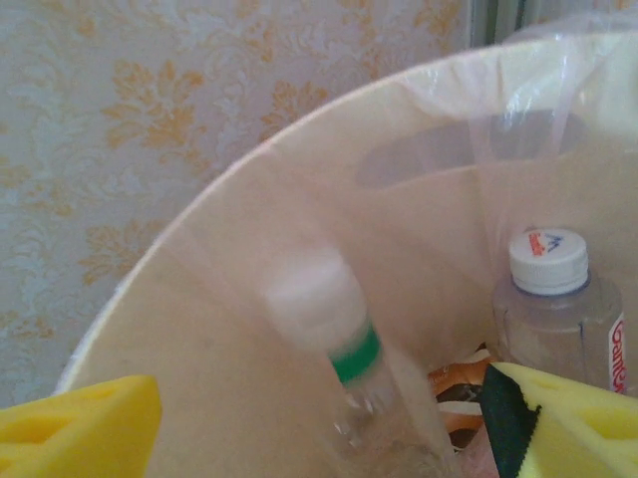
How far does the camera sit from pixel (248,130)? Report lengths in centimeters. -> approximately 24.9 centimeters
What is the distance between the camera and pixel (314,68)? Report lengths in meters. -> approximately 0.250 meters
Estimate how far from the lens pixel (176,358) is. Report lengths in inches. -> approximately 5.6 inches
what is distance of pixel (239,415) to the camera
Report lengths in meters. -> approximately 0.165 meters
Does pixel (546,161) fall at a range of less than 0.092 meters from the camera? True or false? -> false
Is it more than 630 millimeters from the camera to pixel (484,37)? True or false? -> false
